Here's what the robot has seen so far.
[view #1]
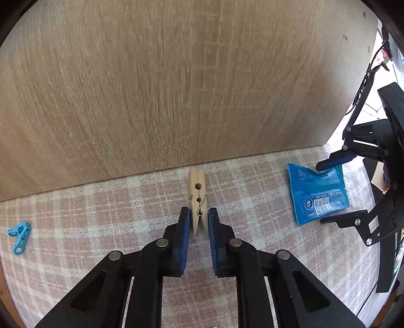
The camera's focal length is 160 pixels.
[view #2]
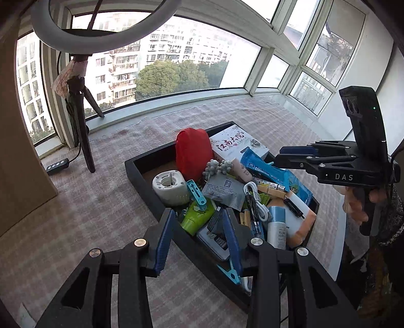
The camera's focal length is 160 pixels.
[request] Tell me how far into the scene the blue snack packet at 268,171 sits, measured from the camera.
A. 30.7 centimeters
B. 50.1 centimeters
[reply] A. 30.7 centimeters
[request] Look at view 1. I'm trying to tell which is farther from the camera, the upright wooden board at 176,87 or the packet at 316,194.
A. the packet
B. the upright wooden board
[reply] A. the packet
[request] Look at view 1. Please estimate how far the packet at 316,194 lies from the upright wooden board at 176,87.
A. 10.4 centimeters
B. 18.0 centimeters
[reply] B. 18.0 centimeters
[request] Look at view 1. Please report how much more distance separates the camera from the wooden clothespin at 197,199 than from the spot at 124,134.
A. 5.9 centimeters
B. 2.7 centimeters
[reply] B. 2.7 centimeters
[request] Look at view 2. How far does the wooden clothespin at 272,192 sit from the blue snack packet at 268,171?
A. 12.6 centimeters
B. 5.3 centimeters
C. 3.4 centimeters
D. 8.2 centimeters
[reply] B. 5.3 centimeters
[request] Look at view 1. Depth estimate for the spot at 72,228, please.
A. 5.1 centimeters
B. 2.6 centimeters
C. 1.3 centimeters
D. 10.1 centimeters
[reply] D. 10.1 centimeters
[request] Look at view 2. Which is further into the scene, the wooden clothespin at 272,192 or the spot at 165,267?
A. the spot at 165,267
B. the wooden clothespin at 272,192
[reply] B. the wooden clothespin at 272,192
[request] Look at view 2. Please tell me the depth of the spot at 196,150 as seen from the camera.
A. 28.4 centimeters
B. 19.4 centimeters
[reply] A. 28.4 centimeters
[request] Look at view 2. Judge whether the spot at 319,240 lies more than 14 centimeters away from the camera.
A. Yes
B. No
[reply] A. Yes
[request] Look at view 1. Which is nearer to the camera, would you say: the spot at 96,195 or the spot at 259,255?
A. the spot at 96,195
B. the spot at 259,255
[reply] B. the spot at 259,255
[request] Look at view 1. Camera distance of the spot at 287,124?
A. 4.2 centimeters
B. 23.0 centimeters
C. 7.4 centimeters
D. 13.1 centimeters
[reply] D. 13.1 centimeters
